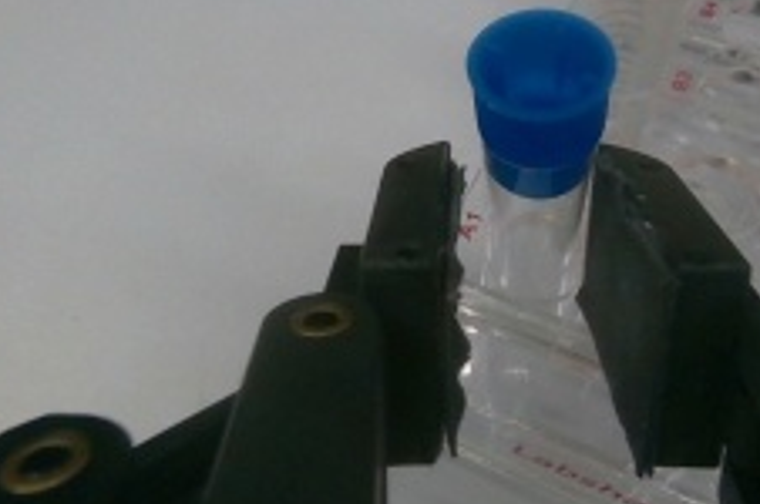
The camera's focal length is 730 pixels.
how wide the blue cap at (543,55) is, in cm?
About 1.2 centimetres, judging by the image.
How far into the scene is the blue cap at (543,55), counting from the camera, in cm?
Somewhere near 7.0 centimetres.
